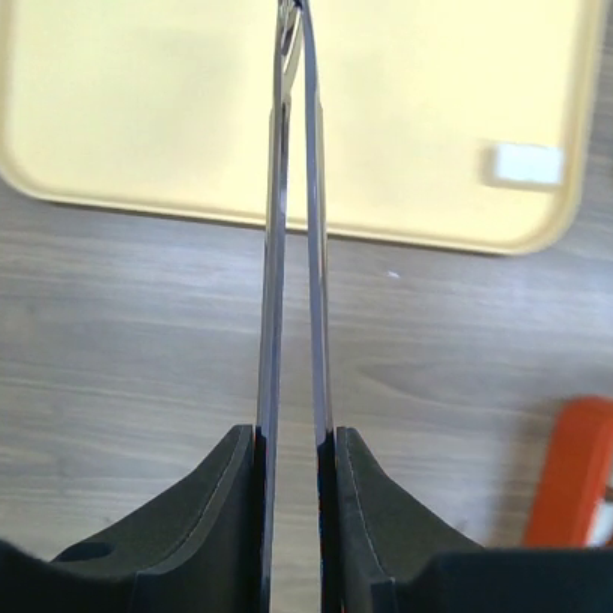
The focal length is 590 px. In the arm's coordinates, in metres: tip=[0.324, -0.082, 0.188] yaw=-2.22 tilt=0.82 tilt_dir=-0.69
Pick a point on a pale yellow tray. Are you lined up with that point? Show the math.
Pale yellow tray: pixel (125, 104)
Where the gripper would land if lowered straight down: (295, 383)
Error right in the picture ≈ -0.088 m
Error up in the picture ≈ 0.148 m
Picture right, in the arm's axes = (cos(yaw), sin(yaw)) = (cos(-2.22), sin(-2.22)) = (-0.605, -0.797)
Picture up, in the arm's axes = (-sin(yaw), cos(yaw)) = (0.797, -0.605)
Move = error right × picture right + error up × picture up = -0.088 × (-0.605, -0.797) + 0.148 × (0.797, -0.605) = (0.171, -0.019) m
Goal = tip + move = (0.324, -0.082) + (0.171, -0.019) = (0.495, -0.101) m
Length of the move = √(0.171² + (-0.019)²) = 0.172 m
Lined up (within 0.02 m)? 0.172 ≥ 0.02, so no
